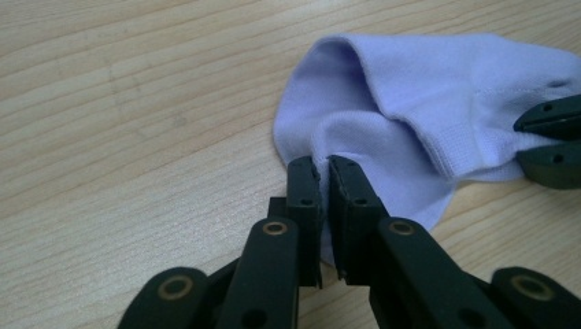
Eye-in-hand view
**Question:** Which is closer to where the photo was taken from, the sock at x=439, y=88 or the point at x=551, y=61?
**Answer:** the sock at x=439, y=88

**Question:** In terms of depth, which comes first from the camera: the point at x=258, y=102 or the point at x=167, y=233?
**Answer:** the point at x=167, y=233

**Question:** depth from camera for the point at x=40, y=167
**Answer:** 11.0 centimetres

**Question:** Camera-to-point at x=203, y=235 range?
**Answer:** 10.7 centimetres

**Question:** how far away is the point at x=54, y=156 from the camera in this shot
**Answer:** 11.2 centimetres

